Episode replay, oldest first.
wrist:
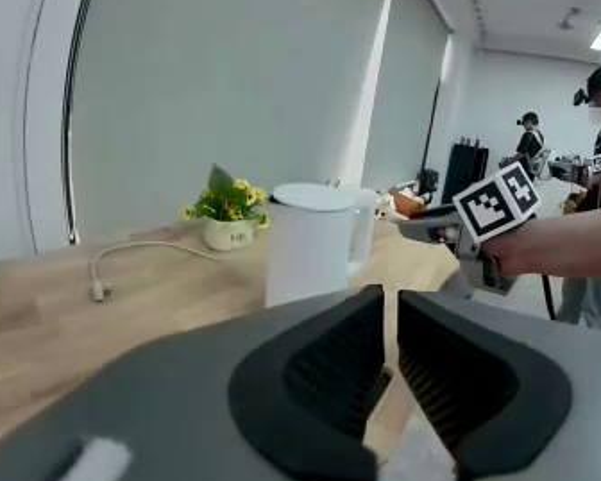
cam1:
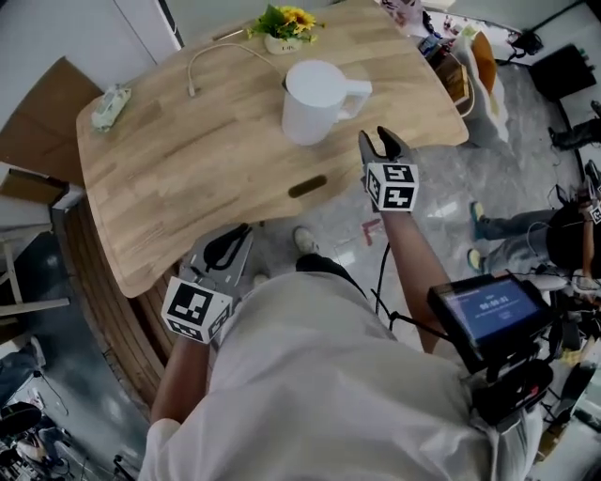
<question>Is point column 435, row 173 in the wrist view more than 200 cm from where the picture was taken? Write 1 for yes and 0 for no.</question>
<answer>1</answer>
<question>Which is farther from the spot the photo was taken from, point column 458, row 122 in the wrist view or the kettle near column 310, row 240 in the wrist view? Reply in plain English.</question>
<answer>Of point column 458, row 122 in the wrist view and the kettle near column 310, row 240 in the wrist view, the more distant from the viewpoint is point column 458, row 122 in the wrist view.</answer>
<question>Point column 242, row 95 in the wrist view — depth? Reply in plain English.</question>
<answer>Point column 242, row 95 in the wrist view is at a depth of 116.3 cm.</answer>
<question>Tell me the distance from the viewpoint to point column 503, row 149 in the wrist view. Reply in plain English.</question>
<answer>In camera coordinates, point column 503, row 149 in the wrist view has a depth of 321.2 cm.</answer>
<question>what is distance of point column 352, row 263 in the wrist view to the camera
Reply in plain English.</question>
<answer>From where the picture was taken, point column 352, row 263 in the wrist view is about 54.1 cm away.</answer>
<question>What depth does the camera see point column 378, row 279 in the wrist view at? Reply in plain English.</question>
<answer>As far as I can tell, point column 378, row 279 in the wrist view is 66.5 cm from the camera.</answer>
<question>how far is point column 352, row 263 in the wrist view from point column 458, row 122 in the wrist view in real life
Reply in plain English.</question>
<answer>As the crow flies, point column 458, row 122 in the wrist view to point column 352, row 263 in the wrist view is 417.5 cm.</answer>
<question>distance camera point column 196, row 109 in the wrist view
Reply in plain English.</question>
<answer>Point column 196, row 109 in the wrist view sits 104.9 cm from the camera.</answer>
